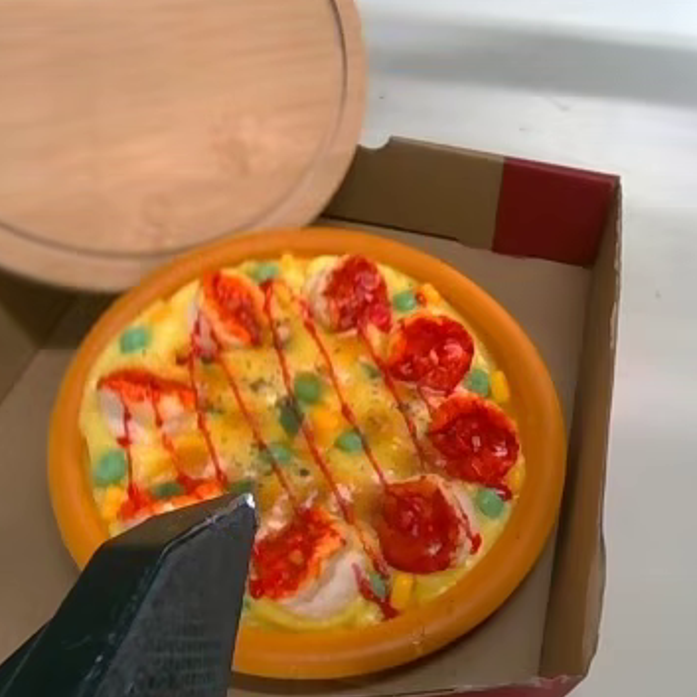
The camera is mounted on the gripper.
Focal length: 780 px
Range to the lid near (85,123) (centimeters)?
27.5 cm.
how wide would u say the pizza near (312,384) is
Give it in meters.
0.135 m.
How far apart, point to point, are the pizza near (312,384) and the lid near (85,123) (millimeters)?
126 mm.
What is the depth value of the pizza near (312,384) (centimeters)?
26.7 cm.
